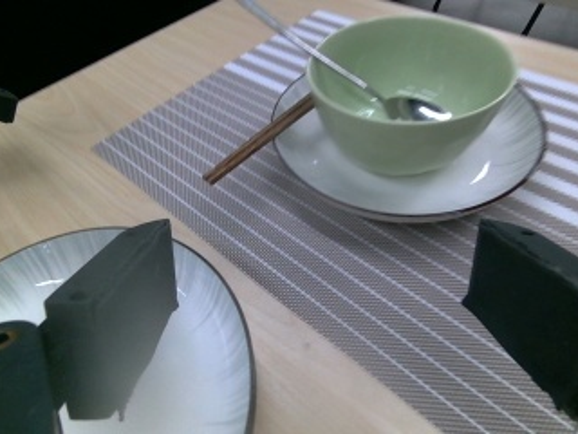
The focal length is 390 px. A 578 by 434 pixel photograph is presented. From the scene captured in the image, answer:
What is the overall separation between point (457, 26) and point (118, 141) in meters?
0.277

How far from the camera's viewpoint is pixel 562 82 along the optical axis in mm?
325

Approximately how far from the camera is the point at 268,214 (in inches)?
10.49

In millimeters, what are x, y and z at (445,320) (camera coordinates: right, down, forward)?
(83, 55, 208)

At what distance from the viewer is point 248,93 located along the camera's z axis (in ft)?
1.185

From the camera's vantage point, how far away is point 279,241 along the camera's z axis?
0.252 meters

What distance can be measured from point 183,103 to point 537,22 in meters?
1.857

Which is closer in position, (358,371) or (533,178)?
(358,371)

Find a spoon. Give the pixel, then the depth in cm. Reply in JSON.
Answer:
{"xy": [414, 109], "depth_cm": 26.6}

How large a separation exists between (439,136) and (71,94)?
1.186 ft

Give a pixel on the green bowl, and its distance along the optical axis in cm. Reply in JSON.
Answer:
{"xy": [410, 82], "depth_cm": 29.0}

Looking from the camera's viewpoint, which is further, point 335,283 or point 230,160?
point 230,160

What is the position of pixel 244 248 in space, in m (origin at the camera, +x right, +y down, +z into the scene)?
(-0.028, 0.020, 0.251)

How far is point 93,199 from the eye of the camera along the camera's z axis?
29.4 cm

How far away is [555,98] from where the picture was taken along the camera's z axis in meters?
0.312

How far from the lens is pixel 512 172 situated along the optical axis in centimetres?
24.1

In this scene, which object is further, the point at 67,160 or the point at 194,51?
the point at 194,51

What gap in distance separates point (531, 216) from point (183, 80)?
1.060 feet

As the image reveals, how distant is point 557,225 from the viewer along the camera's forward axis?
0.238 metres
